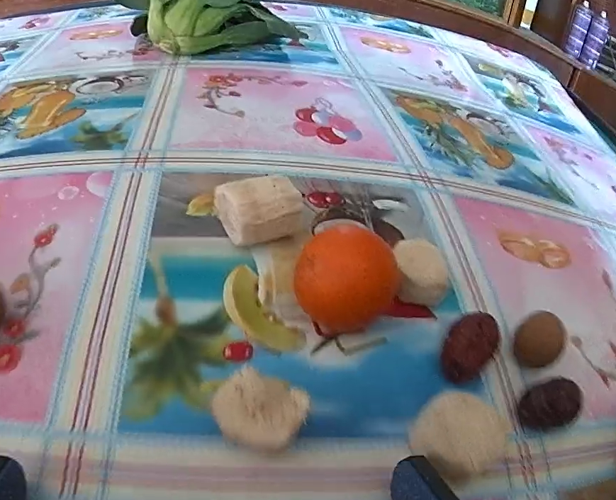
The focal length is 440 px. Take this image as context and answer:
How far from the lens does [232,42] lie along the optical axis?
336 millimetres

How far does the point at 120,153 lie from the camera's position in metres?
0.204

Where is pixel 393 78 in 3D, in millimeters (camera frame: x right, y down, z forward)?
(79, -151, 357)

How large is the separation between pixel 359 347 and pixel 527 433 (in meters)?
0.071

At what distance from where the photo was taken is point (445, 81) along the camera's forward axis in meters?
0.386

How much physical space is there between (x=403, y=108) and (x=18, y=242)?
262 mm

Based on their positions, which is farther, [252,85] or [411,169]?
[252,85]

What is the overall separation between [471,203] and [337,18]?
0.333 metres

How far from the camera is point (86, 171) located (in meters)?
0.189

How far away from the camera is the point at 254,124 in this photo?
0.244 m

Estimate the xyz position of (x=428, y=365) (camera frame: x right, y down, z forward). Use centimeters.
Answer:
(4.3, 3.8, 14.4)

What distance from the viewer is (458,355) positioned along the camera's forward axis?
13.7 cm

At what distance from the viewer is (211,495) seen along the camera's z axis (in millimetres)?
99

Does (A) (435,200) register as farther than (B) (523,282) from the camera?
Yes

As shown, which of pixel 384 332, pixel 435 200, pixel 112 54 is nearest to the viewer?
pixel 384 332

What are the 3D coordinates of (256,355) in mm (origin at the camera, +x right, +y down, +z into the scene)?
(-16, 33, 134)

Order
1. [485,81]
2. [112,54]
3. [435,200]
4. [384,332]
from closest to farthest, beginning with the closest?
[384,332], [435,200], [112,54], [485,81]

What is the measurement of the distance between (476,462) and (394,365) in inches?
1.80

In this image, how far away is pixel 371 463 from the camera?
114 millimetres

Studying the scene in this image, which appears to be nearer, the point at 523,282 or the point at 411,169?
the point at 523,282

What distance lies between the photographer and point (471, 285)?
179mm

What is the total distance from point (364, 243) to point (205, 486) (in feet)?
0.282

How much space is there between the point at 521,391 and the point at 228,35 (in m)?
0.322
